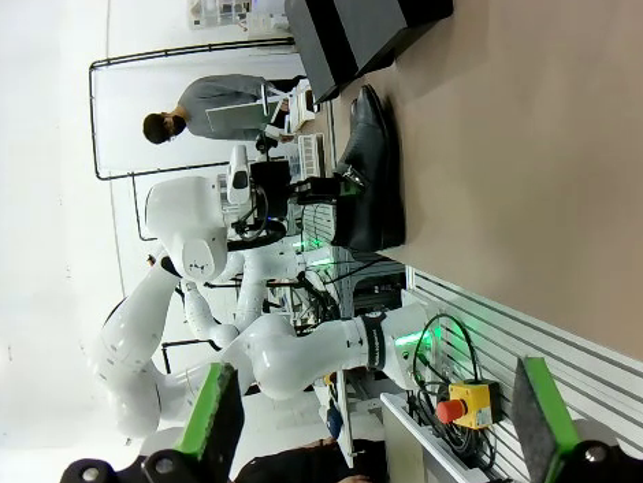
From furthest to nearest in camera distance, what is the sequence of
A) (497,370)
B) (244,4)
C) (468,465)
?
(244,4) > (468,465) > (497,370)

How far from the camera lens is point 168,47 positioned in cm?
510.2

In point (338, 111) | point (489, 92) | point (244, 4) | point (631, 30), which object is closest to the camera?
point (631, 30)

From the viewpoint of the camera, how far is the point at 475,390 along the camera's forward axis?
2.534ft

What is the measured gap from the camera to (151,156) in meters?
4.87

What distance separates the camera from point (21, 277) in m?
4.63

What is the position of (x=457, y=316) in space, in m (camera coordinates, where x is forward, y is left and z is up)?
(0.927, -0.262, -0.146)

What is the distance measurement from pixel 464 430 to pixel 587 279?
63.8 cm

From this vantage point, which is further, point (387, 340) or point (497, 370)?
point (387, 340)

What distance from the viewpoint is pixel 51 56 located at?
186.30 inches

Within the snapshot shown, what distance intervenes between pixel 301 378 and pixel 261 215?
1.223 ft

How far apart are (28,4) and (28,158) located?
185.6 cm

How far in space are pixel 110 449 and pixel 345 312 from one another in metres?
3.75

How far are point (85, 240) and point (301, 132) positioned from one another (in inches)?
131.20

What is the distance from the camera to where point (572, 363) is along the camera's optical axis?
1.901 feet

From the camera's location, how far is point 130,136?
15.734 feet

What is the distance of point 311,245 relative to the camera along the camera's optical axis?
2.73 meters

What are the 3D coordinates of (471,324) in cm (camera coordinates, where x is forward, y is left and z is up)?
(87.5, -27.4, -15.5)

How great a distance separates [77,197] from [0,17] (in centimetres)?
246.8

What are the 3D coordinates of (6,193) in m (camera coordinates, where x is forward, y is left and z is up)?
(4.615, 3.432, 0.505)

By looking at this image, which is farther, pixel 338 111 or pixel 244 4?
pixel 244 4

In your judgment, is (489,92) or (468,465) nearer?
(489,92)

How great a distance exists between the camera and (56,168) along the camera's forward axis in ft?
15.65
